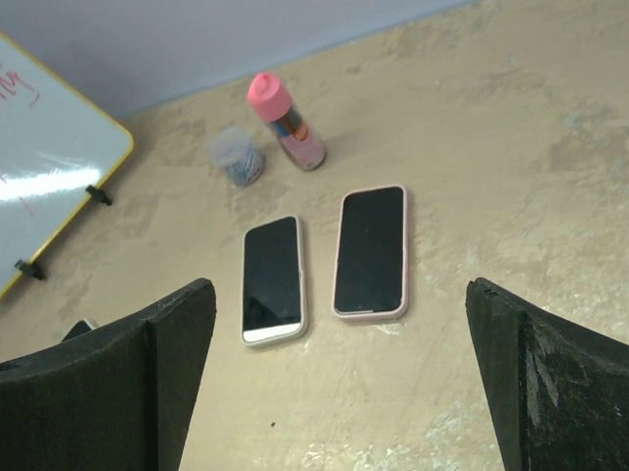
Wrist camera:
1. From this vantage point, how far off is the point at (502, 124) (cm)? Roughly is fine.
Around 46 centimetres.
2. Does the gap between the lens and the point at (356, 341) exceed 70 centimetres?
no
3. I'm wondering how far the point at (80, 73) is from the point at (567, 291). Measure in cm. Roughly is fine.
About 86 centimetres.
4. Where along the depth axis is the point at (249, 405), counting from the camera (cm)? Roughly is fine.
That's 42 centimetres.
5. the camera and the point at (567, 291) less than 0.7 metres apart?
yes
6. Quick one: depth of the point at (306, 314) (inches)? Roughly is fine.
Estimated at 17 inches.
